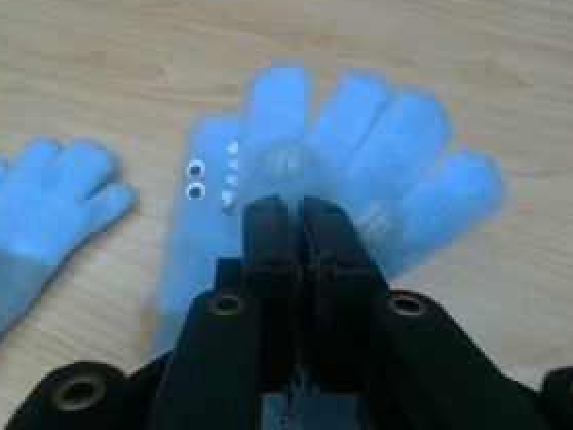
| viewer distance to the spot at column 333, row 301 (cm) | 8.0 |
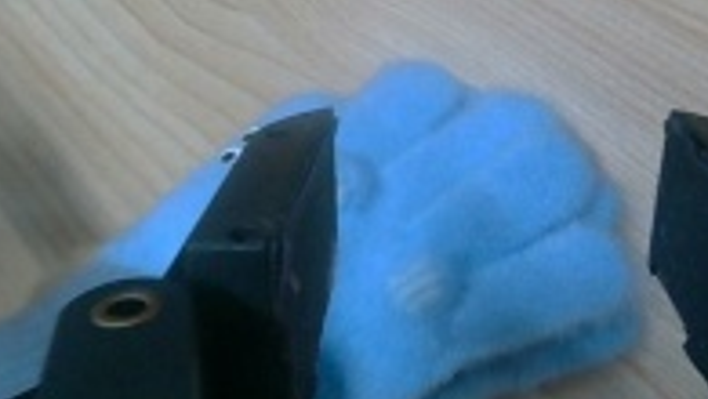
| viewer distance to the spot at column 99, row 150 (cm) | 20.7 |
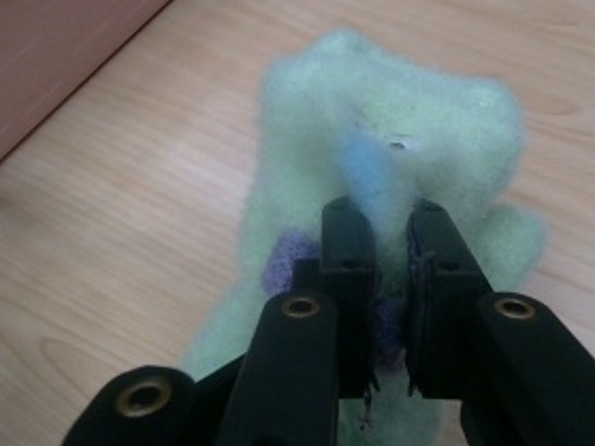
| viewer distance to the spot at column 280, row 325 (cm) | 6.3 |
